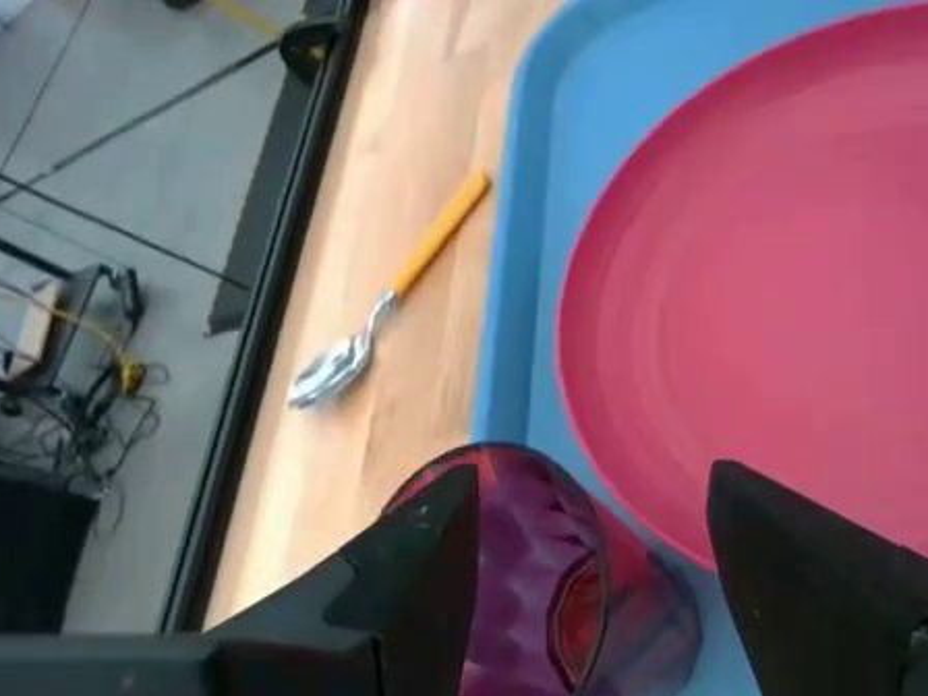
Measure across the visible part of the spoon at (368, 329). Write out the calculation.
True size ≈ 18.0 cm
Endpoints: (300, 409), (483, 195)
Size in the image = √((483 − 300)² + (409 − 195)²) = 282 px
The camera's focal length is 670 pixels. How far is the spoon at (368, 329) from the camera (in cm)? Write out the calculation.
Depth = focal length × true size / size in the image = 670 × 18.0 / 282 = 42.8 cm
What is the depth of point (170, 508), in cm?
202.1
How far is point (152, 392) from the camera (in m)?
2.350
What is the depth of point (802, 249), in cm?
29.2
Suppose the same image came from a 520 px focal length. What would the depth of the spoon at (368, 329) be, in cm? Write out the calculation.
Depth = focal length × true size / size in the image = 520 × 18.0 / 282 = 33.2 cm
